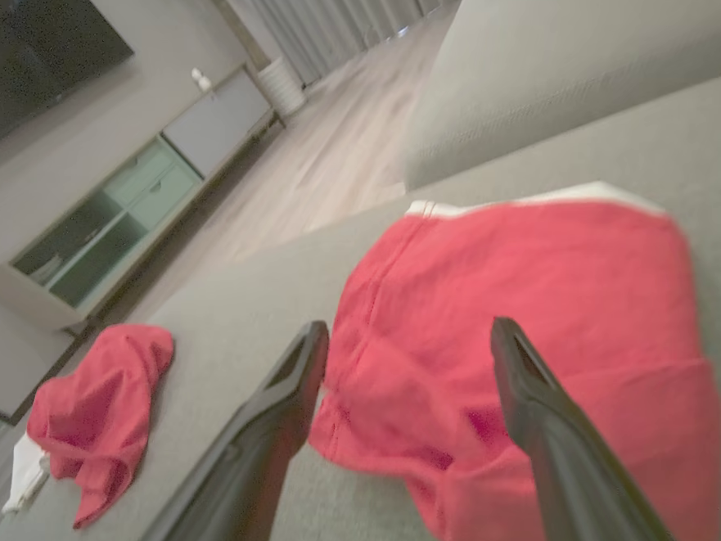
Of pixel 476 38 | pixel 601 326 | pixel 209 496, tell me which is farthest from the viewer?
pixel 476 38

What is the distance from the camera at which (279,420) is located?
0.08 meters

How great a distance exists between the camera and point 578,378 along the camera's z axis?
117mm

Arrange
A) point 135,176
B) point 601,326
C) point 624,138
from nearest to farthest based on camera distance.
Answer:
point 601,326 < point 624,138 < point 135,176

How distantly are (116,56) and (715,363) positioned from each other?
3.10 metres

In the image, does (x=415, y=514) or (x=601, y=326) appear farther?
(x=415, y=514)

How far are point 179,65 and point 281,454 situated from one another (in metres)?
3.43

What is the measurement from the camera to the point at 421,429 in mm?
140

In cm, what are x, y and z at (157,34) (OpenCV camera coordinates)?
(-132.2, -154.3, 286.5)

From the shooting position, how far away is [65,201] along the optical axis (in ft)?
7.35

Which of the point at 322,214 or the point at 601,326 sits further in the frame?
the point at 322,214

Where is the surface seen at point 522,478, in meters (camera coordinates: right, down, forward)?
(0.043, 0.056, 0.100)

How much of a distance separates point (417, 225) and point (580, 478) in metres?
0.17

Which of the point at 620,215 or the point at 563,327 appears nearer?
the point at 563,327

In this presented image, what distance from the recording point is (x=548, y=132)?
0.48 metres

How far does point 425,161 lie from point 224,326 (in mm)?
346

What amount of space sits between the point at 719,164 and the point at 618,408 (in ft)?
0.59

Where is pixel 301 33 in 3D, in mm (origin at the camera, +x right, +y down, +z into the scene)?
(-502, -2061, 3724)

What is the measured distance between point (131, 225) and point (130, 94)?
3.251 feet

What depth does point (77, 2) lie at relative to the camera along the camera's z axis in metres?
2.40

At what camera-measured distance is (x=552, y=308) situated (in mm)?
148

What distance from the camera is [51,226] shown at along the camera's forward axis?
1866mm

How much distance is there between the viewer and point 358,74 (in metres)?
3.11
